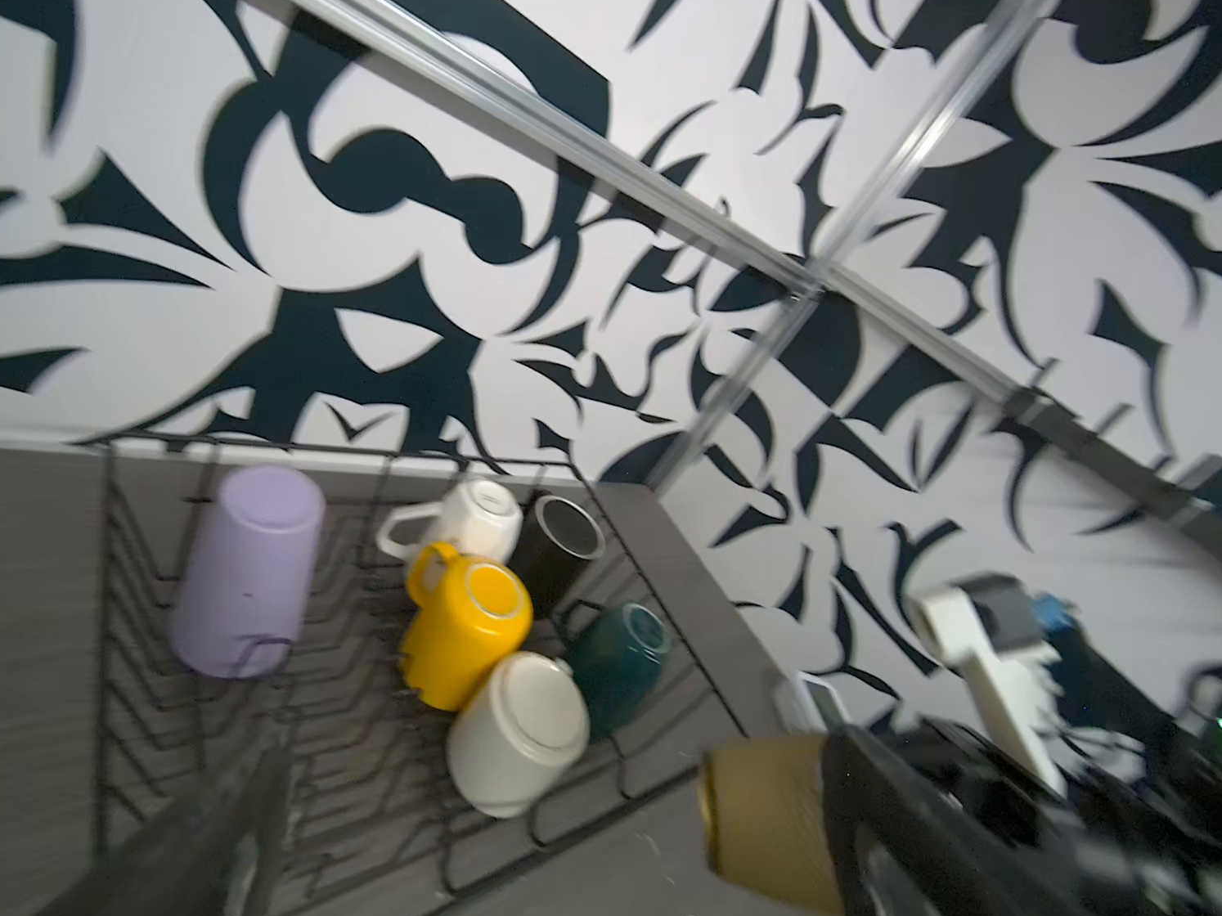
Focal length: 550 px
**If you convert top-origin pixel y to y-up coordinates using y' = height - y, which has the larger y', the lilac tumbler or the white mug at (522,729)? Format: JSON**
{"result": "the lilac tumbler"}

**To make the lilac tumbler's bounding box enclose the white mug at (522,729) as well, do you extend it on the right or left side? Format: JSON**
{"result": "right"}

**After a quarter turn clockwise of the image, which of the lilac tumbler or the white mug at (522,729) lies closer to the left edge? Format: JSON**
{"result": "the white mug"}

